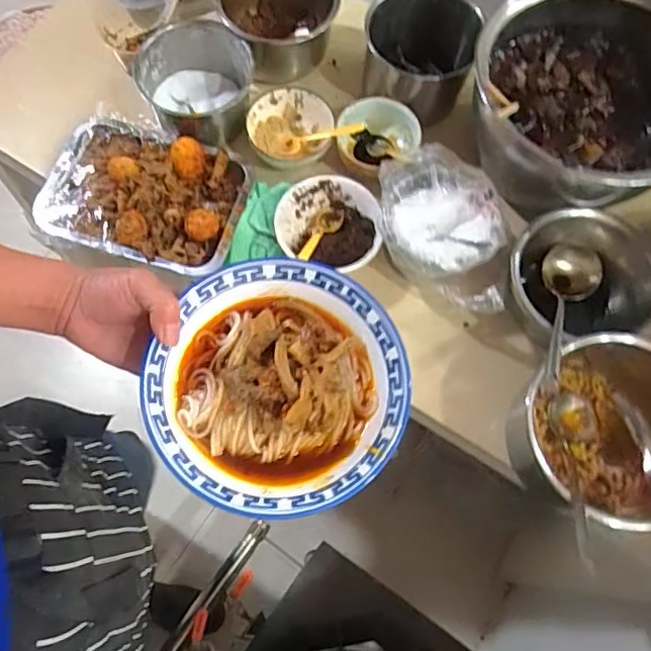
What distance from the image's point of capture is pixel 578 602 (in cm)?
102.9

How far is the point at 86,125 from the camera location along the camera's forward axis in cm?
76.2

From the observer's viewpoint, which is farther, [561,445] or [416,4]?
[416,4]

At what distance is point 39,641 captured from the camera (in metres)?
0.361

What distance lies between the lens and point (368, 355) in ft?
1.480

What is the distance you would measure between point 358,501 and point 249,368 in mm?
1029

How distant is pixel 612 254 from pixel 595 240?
0.085 ft

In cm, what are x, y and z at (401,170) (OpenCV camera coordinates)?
(9.3, -19.0, 73.3)

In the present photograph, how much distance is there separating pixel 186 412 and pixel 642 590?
82.7cm

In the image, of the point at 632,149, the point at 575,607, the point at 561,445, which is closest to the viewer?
the point at 561,445

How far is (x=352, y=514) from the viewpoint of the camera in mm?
1377

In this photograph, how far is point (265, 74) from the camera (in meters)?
0.839

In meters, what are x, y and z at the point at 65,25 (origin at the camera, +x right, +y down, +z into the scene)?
(-0.388, -0.443, 0.856)

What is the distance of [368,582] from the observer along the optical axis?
3.118ft

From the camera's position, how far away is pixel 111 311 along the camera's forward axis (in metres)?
0.436

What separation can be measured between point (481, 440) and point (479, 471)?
2.114 ft

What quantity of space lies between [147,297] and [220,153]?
0.395 meters

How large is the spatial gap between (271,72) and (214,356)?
1.803ft

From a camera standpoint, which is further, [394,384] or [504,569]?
[504,569]

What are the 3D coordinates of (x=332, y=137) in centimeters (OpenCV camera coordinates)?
(0.6, -24.4, 77.1)

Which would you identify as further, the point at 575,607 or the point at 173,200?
the point at 575,607

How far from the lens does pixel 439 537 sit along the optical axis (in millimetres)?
1363

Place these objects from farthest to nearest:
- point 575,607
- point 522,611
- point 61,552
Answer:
1. point 522,611
2. point 575,607
3. point 61,552
